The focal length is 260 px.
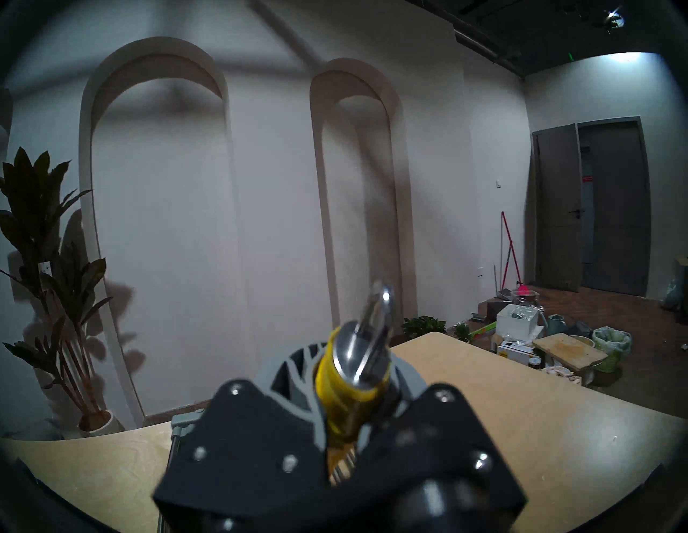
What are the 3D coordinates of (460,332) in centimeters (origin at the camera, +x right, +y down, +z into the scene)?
(90.6, 49.5, 191.3)

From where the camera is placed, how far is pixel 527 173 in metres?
3.200

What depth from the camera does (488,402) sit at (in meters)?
0.377

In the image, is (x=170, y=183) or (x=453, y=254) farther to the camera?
(x=453, y=254)

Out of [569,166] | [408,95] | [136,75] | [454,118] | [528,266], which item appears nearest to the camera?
[136,75]

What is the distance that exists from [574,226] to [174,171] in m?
4.041

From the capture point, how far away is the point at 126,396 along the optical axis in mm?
1232

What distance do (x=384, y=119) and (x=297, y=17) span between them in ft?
3.228

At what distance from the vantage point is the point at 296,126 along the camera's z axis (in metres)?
1.528

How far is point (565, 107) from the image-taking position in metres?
2.693

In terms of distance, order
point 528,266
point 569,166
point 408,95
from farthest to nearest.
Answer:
point 528,266 → point 569,166 → point 408,95

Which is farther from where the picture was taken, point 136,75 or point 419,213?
point 419,213

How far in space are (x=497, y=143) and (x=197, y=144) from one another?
3104mm

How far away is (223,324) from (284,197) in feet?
2.887

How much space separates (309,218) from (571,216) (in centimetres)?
326.1

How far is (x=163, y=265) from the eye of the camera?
4.649 feet

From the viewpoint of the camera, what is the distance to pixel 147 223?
1.354 metres

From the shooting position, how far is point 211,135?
1.469 meters

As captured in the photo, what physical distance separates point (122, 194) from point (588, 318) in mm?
3730

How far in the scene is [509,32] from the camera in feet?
8.490

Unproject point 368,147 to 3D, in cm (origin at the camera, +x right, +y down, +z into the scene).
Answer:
(21.8, -93.4, 200.5)

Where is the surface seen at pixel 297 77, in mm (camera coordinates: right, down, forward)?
(-264, -1171, 1496)

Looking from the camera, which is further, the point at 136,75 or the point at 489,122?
the point at 489,122
